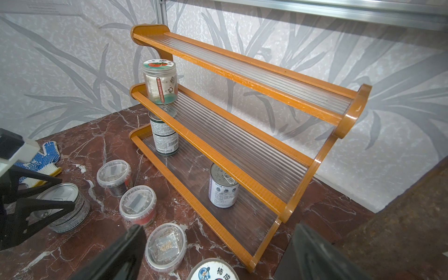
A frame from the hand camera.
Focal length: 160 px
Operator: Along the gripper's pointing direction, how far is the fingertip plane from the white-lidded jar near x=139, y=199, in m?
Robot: Still 0.184 m.
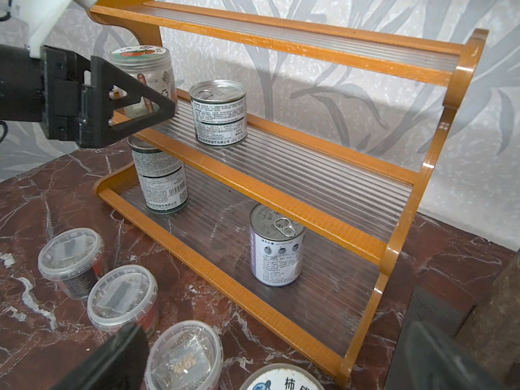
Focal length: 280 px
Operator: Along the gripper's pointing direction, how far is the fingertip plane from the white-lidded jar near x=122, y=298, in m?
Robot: Still 0.156 m.
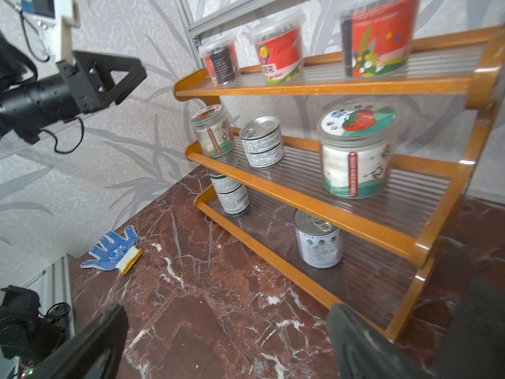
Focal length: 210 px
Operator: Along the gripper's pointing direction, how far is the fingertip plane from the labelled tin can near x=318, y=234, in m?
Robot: Still 0.199 m.
